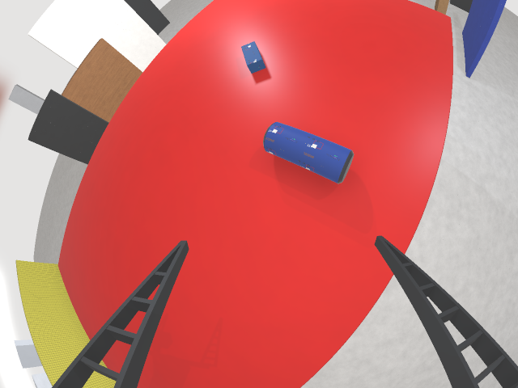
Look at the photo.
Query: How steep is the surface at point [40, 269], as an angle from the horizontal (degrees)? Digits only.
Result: 90
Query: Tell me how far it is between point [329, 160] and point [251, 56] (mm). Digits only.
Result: 316
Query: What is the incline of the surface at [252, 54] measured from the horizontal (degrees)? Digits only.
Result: 0
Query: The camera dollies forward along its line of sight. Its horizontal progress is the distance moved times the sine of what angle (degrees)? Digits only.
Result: 24
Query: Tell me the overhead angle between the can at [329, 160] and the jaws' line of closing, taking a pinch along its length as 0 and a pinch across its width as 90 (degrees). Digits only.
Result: 31
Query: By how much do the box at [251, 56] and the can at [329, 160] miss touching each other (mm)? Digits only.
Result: 184
